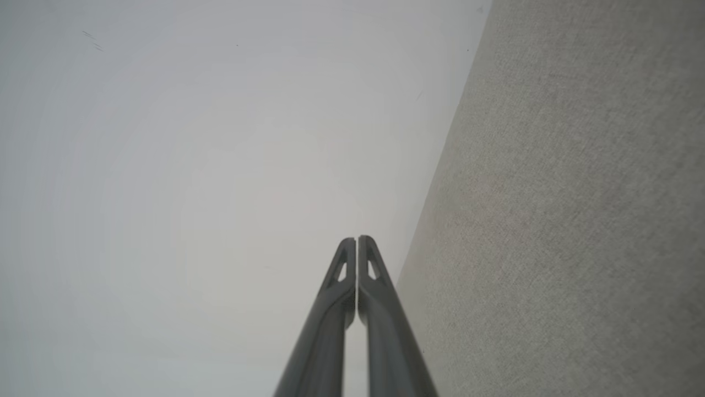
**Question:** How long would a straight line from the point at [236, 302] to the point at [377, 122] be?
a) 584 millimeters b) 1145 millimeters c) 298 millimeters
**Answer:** a

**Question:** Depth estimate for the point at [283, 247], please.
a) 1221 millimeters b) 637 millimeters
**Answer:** b

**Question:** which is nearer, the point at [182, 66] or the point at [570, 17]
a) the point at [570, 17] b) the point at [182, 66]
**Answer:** a

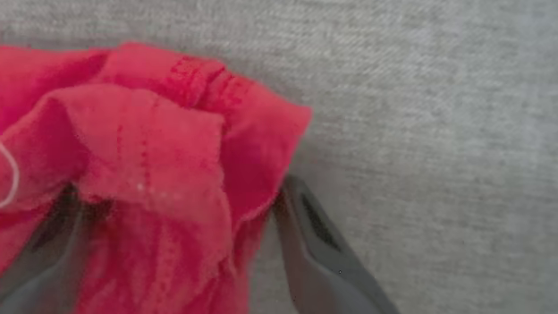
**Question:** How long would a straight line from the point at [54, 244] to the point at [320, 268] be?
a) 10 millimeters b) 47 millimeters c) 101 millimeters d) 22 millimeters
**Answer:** b

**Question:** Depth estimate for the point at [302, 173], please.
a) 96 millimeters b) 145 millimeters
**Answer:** a

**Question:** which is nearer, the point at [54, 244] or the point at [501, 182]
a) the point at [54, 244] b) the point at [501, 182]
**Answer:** a

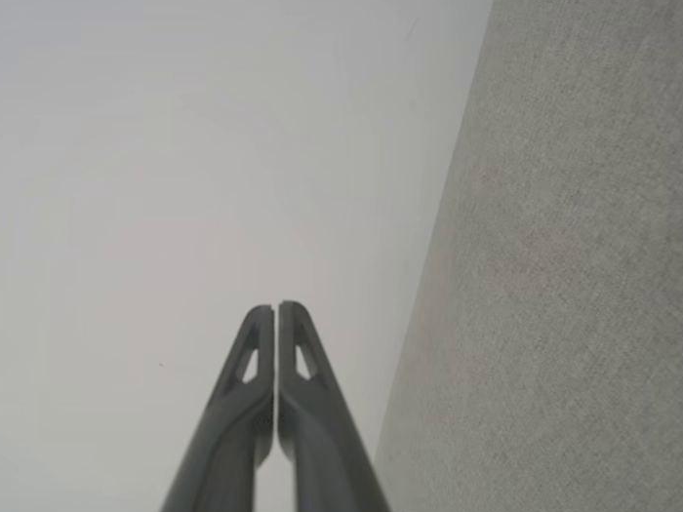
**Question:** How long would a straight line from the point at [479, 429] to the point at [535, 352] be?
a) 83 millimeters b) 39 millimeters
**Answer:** a

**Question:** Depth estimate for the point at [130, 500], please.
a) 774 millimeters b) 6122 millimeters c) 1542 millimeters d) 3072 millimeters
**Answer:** a

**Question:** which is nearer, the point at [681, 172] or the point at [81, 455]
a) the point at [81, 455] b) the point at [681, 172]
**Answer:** b

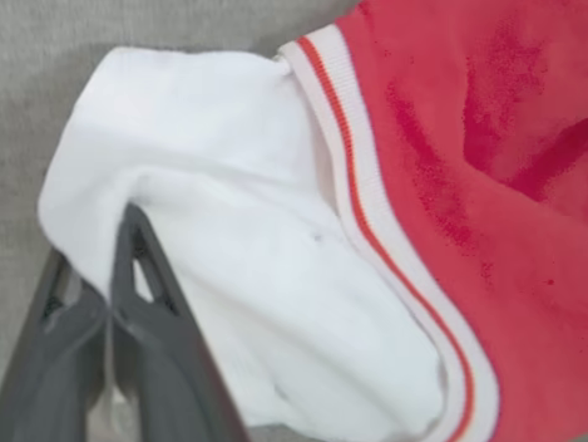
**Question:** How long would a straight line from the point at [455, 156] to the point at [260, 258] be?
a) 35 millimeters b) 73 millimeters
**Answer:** b

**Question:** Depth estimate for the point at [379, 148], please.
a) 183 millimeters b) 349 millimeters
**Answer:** a

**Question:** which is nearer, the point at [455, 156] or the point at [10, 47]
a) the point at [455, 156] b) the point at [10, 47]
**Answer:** b

